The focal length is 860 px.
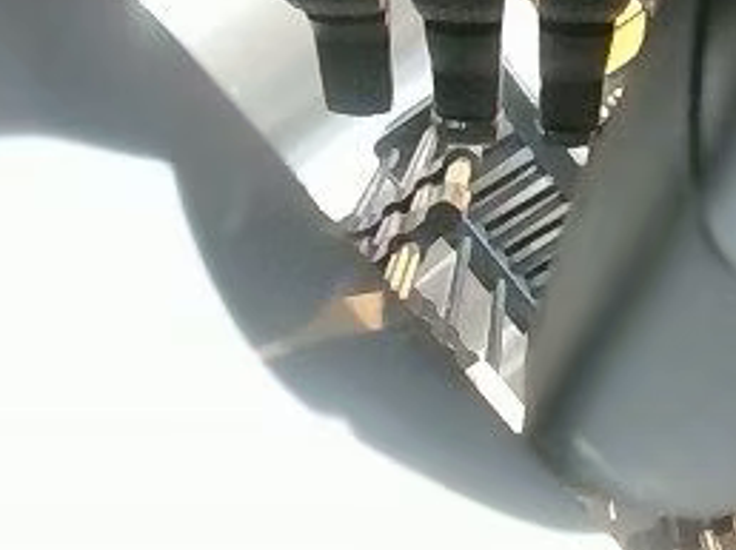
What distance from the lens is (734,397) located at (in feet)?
0.22

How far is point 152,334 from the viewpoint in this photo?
85 mm

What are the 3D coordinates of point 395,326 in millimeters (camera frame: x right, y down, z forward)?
(3, 5, 93)

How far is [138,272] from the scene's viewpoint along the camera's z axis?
75 millimetres

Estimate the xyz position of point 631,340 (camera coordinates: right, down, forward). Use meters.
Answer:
(0.021, 0.006, 0.068)

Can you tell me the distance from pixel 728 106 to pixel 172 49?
6.2cm

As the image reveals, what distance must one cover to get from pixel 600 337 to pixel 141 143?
44 mm

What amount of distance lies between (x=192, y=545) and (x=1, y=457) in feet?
0.06

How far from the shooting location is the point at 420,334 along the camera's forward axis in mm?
95

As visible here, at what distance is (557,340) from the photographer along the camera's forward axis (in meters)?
0.08

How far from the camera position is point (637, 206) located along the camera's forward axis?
0.204 feet

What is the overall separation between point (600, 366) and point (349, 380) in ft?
0.07

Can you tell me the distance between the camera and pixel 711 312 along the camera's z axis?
60 mm

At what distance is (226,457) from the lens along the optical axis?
8.5 cm

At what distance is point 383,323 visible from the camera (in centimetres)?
9.2

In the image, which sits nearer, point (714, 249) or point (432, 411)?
point (714, 249)

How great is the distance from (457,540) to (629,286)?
27mm

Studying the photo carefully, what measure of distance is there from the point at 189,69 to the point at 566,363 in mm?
50

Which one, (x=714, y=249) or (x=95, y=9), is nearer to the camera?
(x=714, y=249)

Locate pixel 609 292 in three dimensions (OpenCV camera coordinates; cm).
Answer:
(1.9, 0.2, 6.9)
